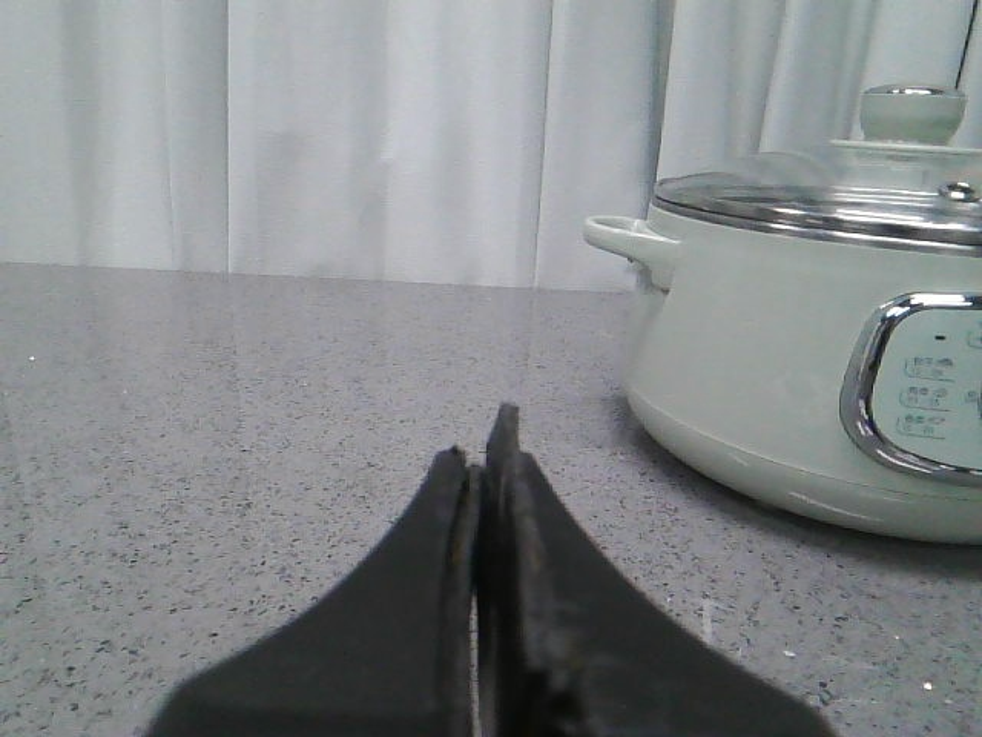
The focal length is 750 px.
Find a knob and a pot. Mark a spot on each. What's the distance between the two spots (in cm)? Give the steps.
Knob: at (909, 114), depth ≈ 36.2 cm
Pot: at (803, 364), depth ≈ 30.8 cm
Difference across the image ≈ 13.8 cm
Depth difference = 36.2 − 30.8 = 5.4 cm
Straight-line distance = √(difference across the image² + depth difference²) = √(13.8² + 5.4²) = 14.8 cm
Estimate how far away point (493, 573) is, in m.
0.106
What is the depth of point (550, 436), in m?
0.423
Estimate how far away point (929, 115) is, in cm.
36.0
